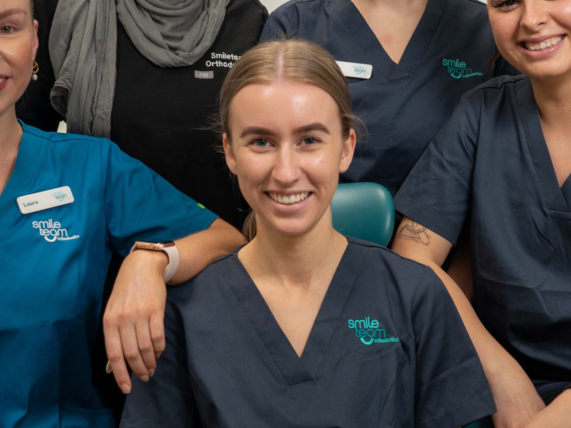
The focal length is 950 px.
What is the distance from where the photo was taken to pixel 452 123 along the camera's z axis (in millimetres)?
1595

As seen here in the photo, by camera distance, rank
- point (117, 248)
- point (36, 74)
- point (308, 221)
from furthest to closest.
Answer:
point (36, 74), point (117, 248), point (308, 221)

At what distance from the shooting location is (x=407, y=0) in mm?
1824

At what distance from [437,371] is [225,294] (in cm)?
31

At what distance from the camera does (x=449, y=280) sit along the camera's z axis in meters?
1.50

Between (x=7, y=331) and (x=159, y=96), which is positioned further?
(x=159, y=96)

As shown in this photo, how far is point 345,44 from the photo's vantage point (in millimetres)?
1818

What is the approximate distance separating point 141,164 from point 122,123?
0.90 ft

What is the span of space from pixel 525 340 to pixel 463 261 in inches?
7.2

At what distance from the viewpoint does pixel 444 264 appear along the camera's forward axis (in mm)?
1615

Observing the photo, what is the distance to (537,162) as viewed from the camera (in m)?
1.51

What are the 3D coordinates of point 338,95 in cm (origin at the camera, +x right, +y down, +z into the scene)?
(7, -16, 130)

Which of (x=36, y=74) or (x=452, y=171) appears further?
(x=36, y=74)

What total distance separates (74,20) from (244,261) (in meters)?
0.74

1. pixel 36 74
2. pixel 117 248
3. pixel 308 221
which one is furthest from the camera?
pixel 36 74

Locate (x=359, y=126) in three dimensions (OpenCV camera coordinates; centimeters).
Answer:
(13, -16, 171)

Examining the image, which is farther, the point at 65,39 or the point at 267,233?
the point at 65,39

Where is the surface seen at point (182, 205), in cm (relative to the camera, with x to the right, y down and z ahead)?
(-17, -1, 157)

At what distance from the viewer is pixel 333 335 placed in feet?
4.18

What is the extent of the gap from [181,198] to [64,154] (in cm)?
20

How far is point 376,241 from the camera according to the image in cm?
159

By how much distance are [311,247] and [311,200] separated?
3.4 inches

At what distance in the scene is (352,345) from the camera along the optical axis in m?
1.27
